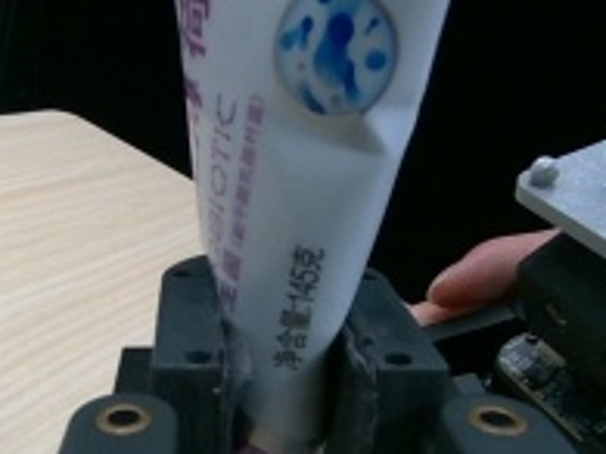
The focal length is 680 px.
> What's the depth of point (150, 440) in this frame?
about 0.065 m
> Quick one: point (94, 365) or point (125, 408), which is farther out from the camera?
point (94, 365)
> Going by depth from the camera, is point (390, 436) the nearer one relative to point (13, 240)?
yes
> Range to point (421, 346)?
about 0.084 m
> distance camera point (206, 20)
about 0.069 m
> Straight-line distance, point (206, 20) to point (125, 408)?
about 0.042 m
